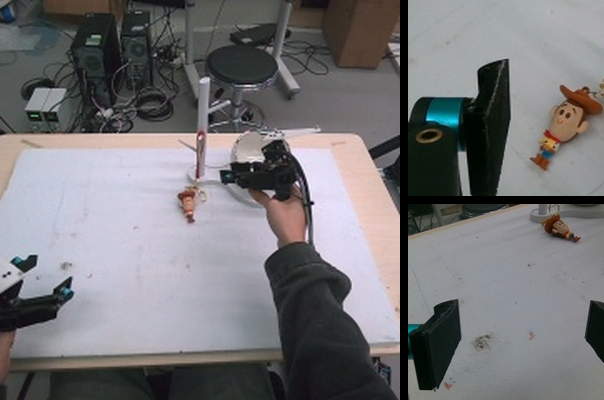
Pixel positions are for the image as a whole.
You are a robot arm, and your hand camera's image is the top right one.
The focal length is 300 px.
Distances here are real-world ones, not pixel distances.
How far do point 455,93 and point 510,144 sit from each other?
100 millimetres

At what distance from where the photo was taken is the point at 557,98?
0.28m

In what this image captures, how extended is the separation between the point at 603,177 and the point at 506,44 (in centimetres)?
19.6

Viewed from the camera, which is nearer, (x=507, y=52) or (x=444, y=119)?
(x=444, y=119)

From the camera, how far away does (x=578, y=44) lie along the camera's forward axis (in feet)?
1.02

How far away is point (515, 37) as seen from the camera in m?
0.36

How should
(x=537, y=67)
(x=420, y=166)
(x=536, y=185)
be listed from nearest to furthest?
(x=420, y=166) < (x=536, y=185) < (x=537, y=67)

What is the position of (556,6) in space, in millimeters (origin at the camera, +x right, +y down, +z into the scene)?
(65, -117, 366)

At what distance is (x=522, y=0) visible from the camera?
15.77 inches

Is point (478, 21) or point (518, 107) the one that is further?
point (478, 21)

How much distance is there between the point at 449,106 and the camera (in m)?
0.08

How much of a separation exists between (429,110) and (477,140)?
0.02 meters

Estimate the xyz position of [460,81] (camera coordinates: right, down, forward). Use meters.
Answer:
(-0.050, -0.019, 0.344)

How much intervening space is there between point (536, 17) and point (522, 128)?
160 millimetres

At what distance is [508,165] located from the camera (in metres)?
0.26

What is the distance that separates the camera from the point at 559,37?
1.080ft

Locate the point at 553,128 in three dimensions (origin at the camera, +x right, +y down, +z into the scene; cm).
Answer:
(3.9, 2.4, 24.1)

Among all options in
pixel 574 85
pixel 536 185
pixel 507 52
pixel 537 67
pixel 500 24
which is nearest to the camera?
pixel 536 185

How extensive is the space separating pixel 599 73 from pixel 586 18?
0.09 meters

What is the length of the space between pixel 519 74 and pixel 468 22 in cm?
14.4

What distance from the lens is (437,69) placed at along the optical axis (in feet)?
1.23

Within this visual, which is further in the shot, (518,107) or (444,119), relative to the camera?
(518,107)

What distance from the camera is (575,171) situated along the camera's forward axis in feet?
0.76
